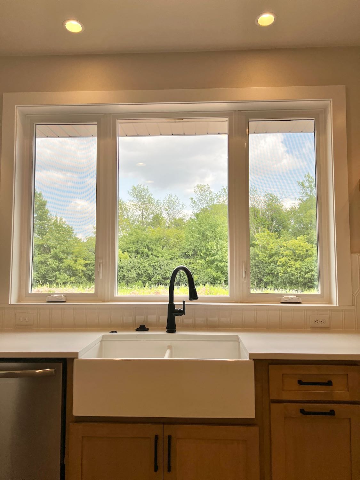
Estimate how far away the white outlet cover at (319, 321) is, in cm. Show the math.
Endpoints: (309, 321), (330, 321)
Real size ≈ 12.8 cm
Apparent size = 330 − 309 = 21 px
Focal length ≈ 310 px
Distance from the camera = focal length × real size ÷ apparent size = 310 × 12.8 ÷ 21 = 189.0 cm
